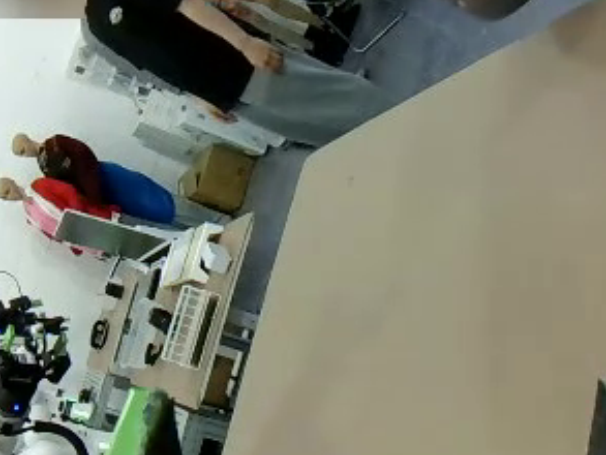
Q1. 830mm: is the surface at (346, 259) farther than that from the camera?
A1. yes

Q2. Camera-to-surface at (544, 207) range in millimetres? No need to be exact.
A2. 674mm

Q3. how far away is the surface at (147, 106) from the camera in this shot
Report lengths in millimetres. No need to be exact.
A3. 4287mm

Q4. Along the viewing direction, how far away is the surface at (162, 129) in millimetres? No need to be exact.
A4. 4351mm

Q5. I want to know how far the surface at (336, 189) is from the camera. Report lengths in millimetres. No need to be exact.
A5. 1191mm

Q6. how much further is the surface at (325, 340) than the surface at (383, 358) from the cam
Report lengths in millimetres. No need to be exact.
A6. 164mm

